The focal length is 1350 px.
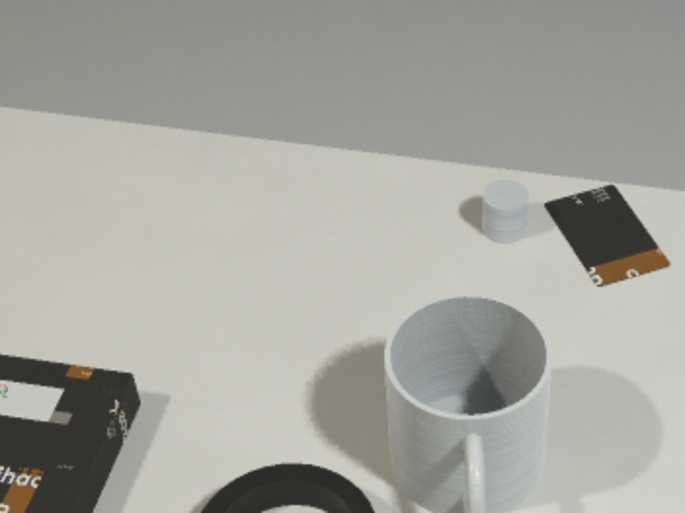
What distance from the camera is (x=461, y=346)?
766 mm

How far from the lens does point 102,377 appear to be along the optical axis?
0.79m

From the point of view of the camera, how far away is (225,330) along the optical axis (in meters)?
0.85

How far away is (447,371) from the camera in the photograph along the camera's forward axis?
780 mm

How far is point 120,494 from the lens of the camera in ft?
2.52

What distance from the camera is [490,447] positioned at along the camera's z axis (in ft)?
2.28

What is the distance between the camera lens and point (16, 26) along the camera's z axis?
2.24m

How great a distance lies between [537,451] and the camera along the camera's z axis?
0.73 m

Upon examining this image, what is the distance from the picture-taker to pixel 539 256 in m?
0.88
